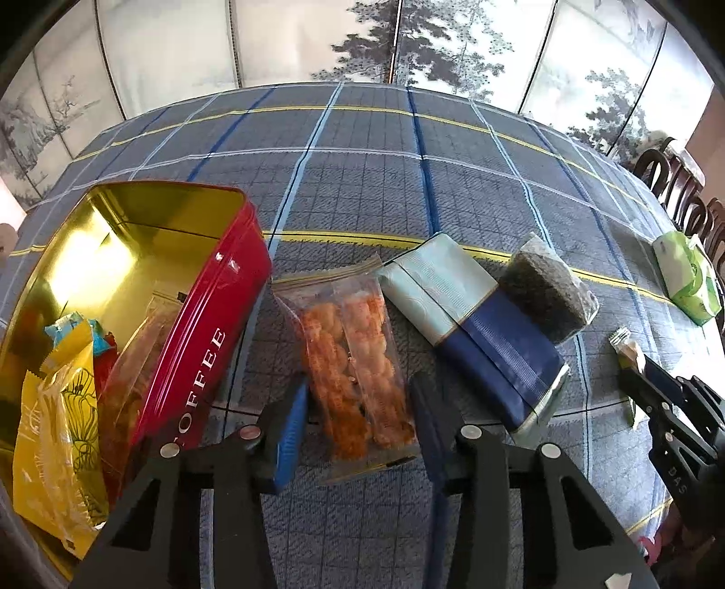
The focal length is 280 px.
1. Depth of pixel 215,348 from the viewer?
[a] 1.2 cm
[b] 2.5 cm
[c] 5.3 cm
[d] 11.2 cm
d
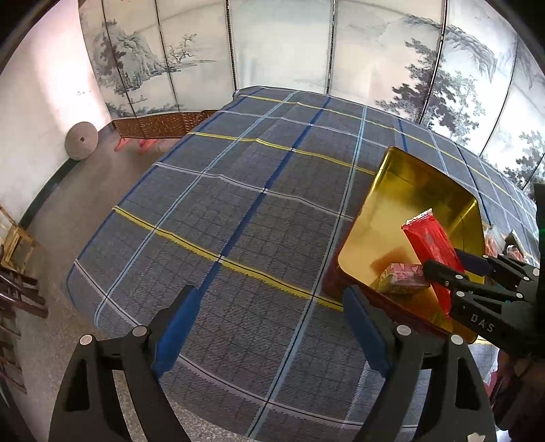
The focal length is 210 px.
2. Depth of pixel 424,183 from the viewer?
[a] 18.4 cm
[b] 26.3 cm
b
